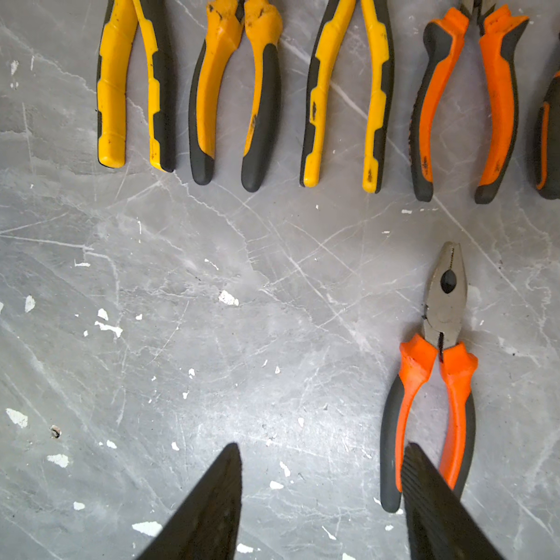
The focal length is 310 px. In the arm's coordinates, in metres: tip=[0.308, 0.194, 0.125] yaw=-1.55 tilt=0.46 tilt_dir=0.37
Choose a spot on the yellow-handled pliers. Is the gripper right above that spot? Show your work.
Yellow-handled pliers: pixel (328, 53)
Spot straight below the gripper: (346, 357)
Offset right in the picture ≈ -0.011 m
Offset up in the picture ≈ 0.174 m
Picture right, in the arm's axes = (cos(yaw), sin(yaw)) = (cos(-1.55), sin(-1.55)) = (0.021, -1.000)
Picture up, in the arm's axes = (-sin(yaw), cos(yaw)) = (1.000, 0.021)
Move = offset right * picture right + offset up * picture up = -0.011 * (0.021, -1.000) + 0.174 * (1.000, 0.021) = (0.174, 0.015) m
Goal = tip + move = (0.308, 0.194) + (0.174, 0.015) = (0.482, 0.209) m
Distance to move = sqrt(0.174^2 + 0.015^2) = 0.175 m
Lined up (within 0.02 m)? 0.175 >= 0.02, so no
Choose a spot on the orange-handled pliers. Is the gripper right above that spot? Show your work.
Orange-handled pliers: pixel (434, 343)
Spot straight below the gripper: (346, 357)
Offset right in the picture ≈ 0.053 m
Offset up in the picture ≈ 0.015 m
Picture right, in the arm's axes = (cos(yaw), sin(yaw)) = (cos(-1.55), sin(-1.55)) = (0.021, -1.000)
Picture up, in the arm's axes = (-sin(yaw), cos(yaw)) = (1.000, 0.021)
Move = offset right * picture right + offset up * picture up = 0.053 * (0.021, -1.000) + 0.015 * (1.000, 0.021) = (0.016, -0.053) m
Goal = tip + move = (0.308, 0.194) + (0.016, -0.053) = (0.324, 0.141) m
Distance to move = sqrt(0.016^2 + (-0.053)^2) = 0.055 m
Lined up (within 0.02 m)? 0.055 >= 0.02, so no
